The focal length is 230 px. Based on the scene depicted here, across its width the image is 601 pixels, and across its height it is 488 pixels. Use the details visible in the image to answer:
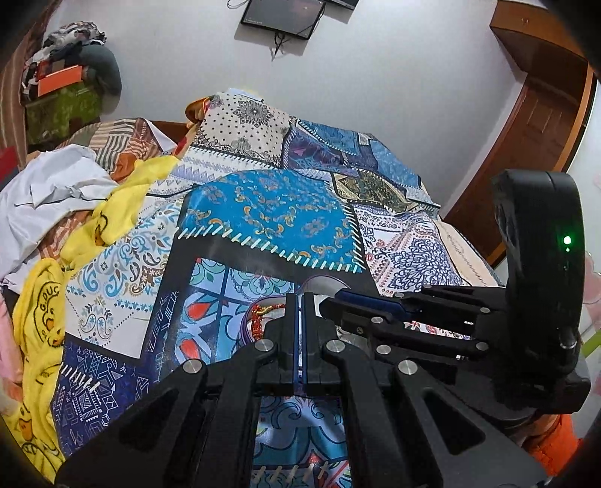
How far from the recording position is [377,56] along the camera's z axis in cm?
103.9

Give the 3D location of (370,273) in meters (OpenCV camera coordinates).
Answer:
(0.083, 0.038, 0.268)

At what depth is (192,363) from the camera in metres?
0.065

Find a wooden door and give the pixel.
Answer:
(541,113)

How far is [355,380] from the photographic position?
6.0 cm

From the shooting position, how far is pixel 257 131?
50.1 centimetres

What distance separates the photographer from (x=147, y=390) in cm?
11.0

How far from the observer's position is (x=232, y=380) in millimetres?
60

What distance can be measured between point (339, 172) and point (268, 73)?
3.450ft

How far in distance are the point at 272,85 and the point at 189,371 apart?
4.783 ft

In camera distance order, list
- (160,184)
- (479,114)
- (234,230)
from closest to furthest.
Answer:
(234,230)
(160,184)
(479,114)

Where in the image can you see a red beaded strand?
[257,317]

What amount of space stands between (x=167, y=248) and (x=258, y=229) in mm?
96

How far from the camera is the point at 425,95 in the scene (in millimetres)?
1232

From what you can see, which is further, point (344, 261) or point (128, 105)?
point (128, 105)

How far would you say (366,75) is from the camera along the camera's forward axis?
113.9 cm

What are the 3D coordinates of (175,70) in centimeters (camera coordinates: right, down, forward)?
(-74.3, -101.1, 92.4)

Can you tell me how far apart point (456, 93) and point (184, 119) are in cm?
196.2

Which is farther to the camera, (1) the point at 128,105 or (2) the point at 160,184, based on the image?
(1) the point at 128,105
